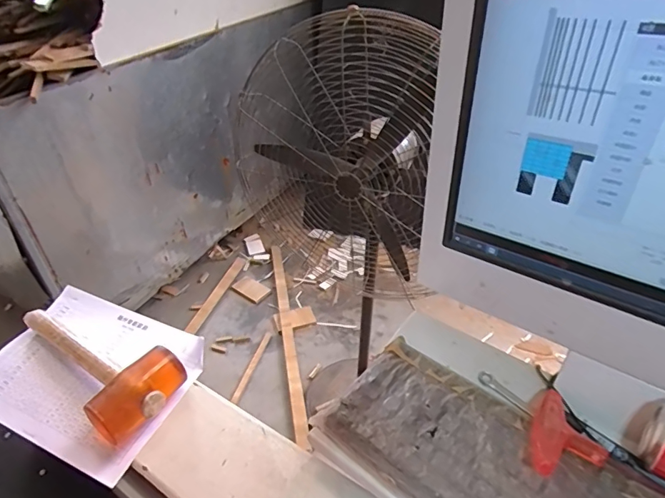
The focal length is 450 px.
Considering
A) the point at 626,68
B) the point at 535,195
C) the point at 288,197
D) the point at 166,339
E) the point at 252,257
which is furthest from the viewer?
the point at 288,197

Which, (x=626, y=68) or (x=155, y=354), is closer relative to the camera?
(x=626, y=68)

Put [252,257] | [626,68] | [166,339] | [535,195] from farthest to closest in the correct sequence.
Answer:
[252,257] → [166,339] → [535,195] → [626,68]

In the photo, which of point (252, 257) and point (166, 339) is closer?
point (166, 339)

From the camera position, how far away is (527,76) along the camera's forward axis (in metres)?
0.371

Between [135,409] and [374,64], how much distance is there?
2.464 feet

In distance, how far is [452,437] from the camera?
43.2 cm

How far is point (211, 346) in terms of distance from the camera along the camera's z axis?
6.571 ft

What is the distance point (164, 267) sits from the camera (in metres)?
2.198

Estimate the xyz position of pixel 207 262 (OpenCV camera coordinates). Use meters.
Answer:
(-0.719, 0.081, 2.512)

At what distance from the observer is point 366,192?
0.986 meters

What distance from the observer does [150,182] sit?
1911mm

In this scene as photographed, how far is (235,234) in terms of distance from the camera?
2606 millimetres

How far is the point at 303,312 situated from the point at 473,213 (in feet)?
5.813

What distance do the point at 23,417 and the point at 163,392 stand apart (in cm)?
20.7

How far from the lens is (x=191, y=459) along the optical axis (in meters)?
0.489

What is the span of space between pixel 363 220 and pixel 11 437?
0.755 meters

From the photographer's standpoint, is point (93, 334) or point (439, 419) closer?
point (439, 419)

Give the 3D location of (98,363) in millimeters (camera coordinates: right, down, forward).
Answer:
(-297, 146, 544)

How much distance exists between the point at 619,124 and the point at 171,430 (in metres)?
0.533

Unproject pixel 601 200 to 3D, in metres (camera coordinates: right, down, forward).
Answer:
(0.217, -0.039, 0.389)

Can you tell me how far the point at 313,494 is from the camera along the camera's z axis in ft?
1.513

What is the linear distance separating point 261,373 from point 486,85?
1.721 metres
